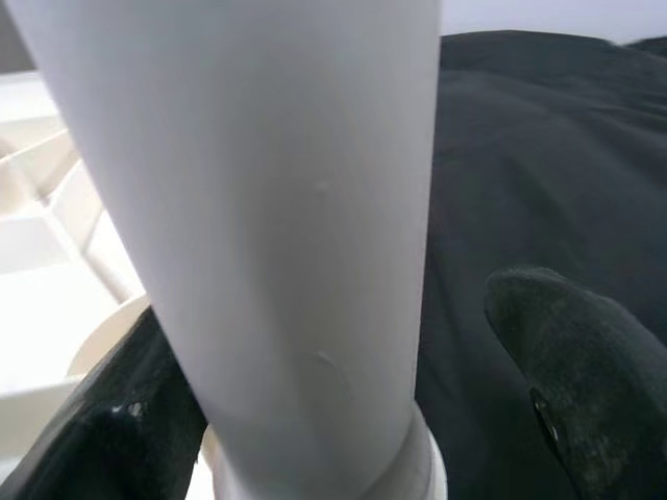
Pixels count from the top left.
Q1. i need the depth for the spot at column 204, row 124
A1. 44mm

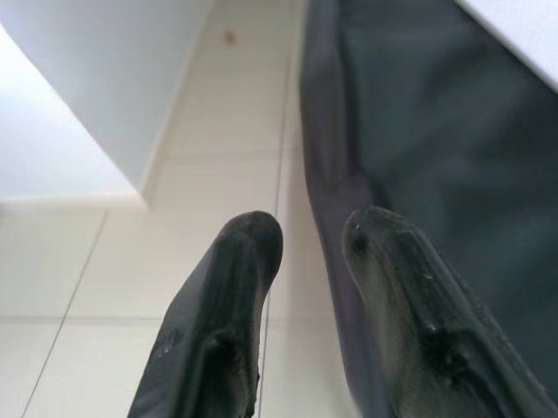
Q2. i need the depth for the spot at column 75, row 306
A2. 846mm

